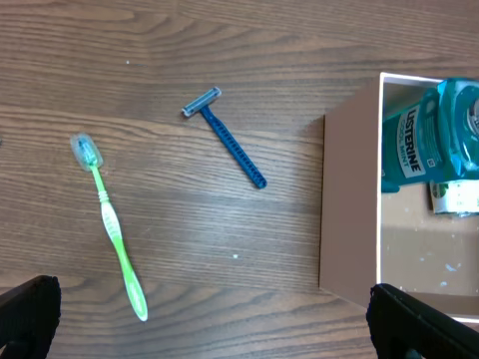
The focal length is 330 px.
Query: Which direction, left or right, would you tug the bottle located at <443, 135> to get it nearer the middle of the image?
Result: Left.
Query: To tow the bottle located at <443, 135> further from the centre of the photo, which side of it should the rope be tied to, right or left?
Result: Right.
